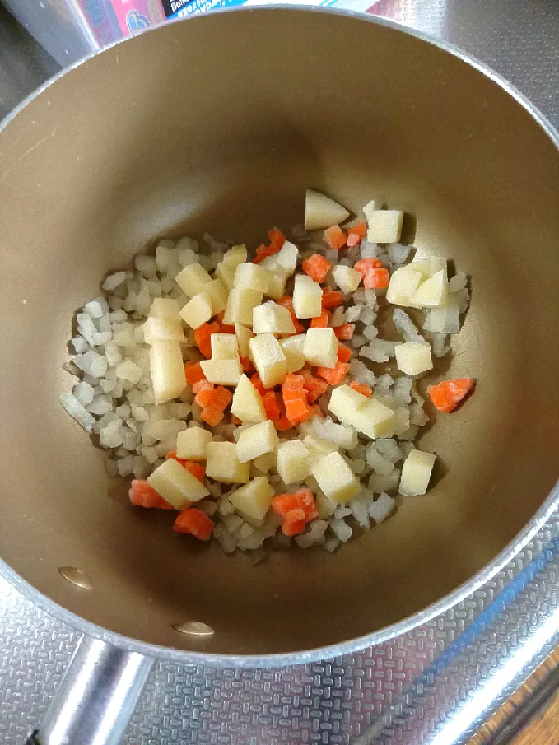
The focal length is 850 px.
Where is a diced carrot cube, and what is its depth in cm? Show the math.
Pixel: (146, 495)
Opposite edges: (130, 486), (173, 508)
Apparent size = sqrt((173 - 130)**2 + (508 - 486)**2) = 48 px
Real size ~ 1.7 cm
Distance from the camera = focal length * real size / apparent size = 850 * 1.7 / 48 = 30.1 cm
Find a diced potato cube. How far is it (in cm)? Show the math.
Pixel: (361, 412)
Opposite edges: (332, 395), (391, 428)
Apparent size = sqrt((391 - 332)**2 + (428 - 395)**2) = 68 px
Real size ~ 2.4 cm
Distance from the camera = focal length * real size / apparent size = 850 * 2.4 / 68 = 30.0 cm
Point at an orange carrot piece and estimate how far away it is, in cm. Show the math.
Pixel: (449, 393)
Opposite edges: (433, 401), (473, 382)
Apparent size = sqrt((473 - 433)**2 + (401 - 382)**2) = 44 px
Real size ~ 1.6 cm
Distance from the camera = focal length * real size / apparent size = 850 * 1.6 / 44 = 30.9 cm
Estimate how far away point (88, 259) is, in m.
0.321
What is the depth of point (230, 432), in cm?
32.0
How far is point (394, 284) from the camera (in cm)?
32.2
